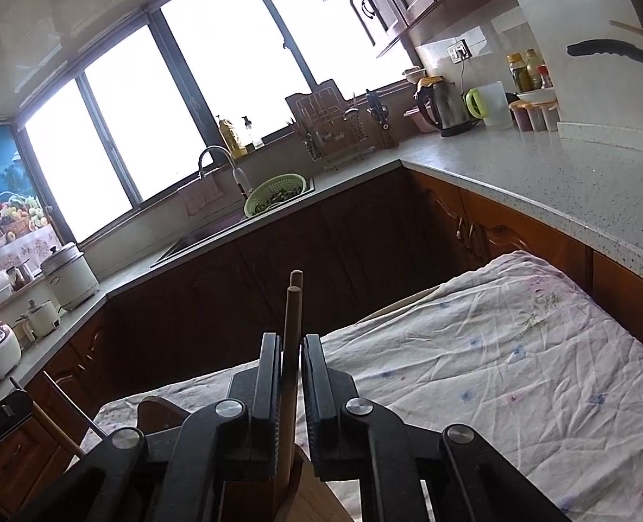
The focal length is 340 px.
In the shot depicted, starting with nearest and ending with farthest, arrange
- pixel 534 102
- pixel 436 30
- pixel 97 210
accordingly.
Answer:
1. pixel 534 102
2. pixel 436 30
3. pixel 97 210

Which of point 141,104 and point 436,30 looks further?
point 141,104

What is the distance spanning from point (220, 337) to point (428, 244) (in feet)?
3.198

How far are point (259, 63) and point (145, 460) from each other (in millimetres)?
2053

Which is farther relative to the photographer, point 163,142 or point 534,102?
point 163,142

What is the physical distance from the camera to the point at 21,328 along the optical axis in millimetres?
1021

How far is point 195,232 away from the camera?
5.705 feet

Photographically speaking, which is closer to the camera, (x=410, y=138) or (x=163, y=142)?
(x=410, y=138)

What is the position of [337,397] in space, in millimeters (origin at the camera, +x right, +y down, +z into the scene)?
(5, 37, 85)

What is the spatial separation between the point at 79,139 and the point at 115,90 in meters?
0.434

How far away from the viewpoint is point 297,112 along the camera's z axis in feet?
4.907

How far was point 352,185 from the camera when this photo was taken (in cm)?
121.0

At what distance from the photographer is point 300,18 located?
1.605 meters

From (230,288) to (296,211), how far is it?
424mm

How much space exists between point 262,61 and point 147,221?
1.179m

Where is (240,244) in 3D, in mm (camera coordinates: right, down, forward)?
(-314, -62, 1273)

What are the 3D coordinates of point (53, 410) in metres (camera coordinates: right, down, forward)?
(-0.917, 0.539, 0.801)

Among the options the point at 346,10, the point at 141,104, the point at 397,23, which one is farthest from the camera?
the point at 141,104

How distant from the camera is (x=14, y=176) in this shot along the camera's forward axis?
151.3cm

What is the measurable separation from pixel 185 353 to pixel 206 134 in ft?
4.107

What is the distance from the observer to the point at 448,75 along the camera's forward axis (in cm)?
147.2

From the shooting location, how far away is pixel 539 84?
791 millimetres

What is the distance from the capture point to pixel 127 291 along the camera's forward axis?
51.95 inches
